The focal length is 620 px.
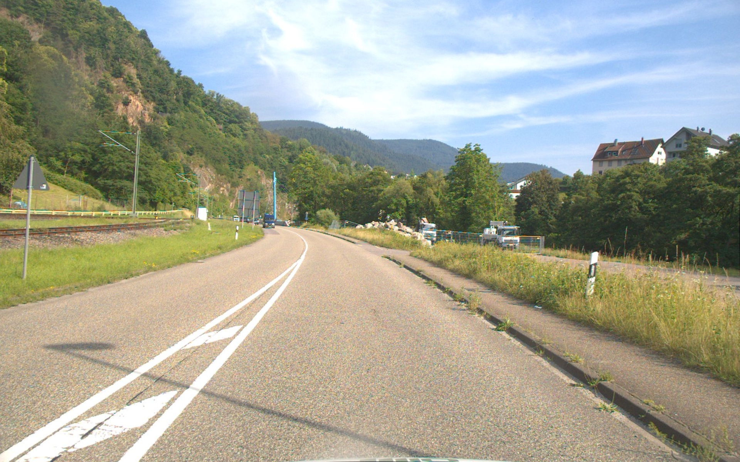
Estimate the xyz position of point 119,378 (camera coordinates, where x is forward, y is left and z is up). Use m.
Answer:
(6.34, 2.62, -1.47)

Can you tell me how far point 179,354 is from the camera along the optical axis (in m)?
7.57

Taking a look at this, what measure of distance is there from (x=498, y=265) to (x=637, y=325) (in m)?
9.63

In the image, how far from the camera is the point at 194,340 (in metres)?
8.46

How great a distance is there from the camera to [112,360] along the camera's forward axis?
714 cm

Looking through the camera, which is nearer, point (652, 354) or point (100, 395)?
point (100, 395)

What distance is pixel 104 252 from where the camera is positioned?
23562 mm

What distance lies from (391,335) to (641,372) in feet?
12.1

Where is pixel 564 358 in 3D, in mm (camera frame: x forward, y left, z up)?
(7264, -2193, -1458)

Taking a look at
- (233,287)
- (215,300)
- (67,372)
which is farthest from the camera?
(233,287)

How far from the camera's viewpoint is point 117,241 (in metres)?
28.2

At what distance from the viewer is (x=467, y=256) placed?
23240mm

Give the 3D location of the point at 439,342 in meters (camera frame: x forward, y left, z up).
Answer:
(8.68, -0.88, -1.53)

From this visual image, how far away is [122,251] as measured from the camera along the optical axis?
25731 mm

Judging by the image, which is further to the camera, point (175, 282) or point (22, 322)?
point (175, 282)

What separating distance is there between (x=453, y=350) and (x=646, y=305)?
2847 millimetres

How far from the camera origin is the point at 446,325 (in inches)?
402

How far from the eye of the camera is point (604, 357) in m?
7.39

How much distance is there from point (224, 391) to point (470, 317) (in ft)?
19.7

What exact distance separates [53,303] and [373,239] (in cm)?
4141

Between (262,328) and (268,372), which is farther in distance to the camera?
(262,328)

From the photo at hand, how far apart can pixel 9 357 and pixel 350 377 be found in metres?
4.02

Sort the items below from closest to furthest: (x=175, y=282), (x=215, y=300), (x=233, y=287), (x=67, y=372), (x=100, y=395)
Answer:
(x=100, y=395) → (x=67, y=372) → (x=215, y=300) → (x=233, y=287) → (x=175, y=282)
